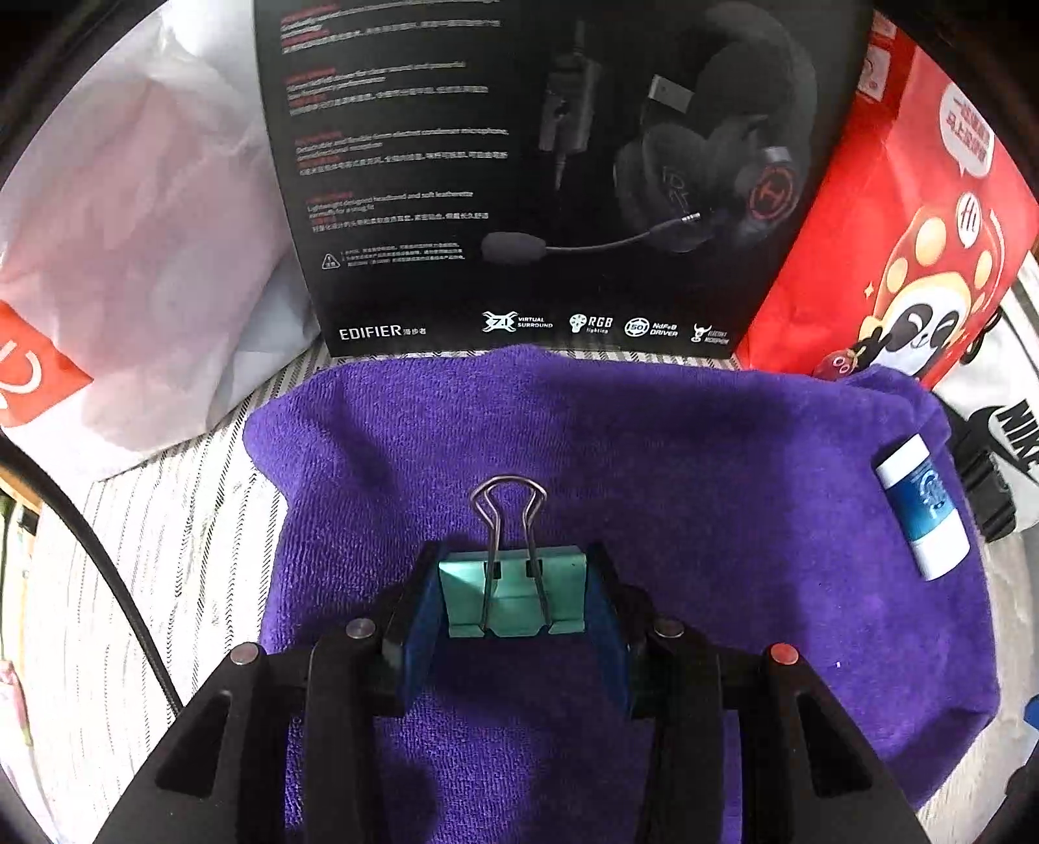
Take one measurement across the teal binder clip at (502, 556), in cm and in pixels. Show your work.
Physical size ≈ 3.9 cm
Edge pixels: (448, 556), (584, 556)
Size in the image = 584 − 448 = 136 px
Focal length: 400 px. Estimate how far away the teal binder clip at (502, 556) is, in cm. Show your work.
Distance = focal length × physical size ÷ size in the image = 400 × 3.9 ÷ 136 = 11.5 cm
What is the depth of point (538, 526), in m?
0.133
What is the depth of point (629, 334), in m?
0.174
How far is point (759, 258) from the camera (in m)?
0.134
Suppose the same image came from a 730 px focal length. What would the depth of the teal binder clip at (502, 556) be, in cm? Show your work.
Distance = focal length × physical size ÷ size in the image = 730 × 3.9 ÷ 136 = 20.9 cm
